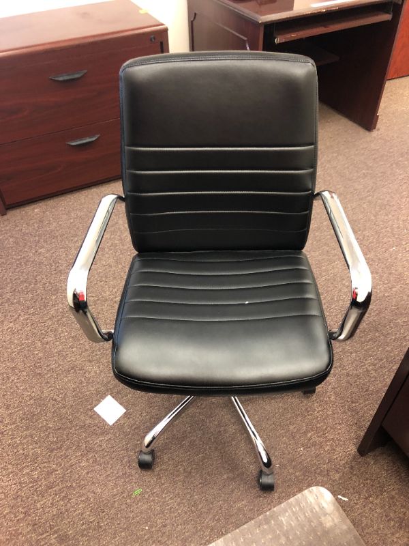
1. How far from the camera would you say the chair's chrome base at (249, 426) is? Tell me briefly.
Roughly 1.63m from the viewpoint.
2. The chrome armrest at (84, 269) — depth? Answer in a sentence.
The chrome armrest at (84, 269) sits about 1.34m away.
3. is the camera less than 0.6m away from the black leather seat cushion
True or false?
False.
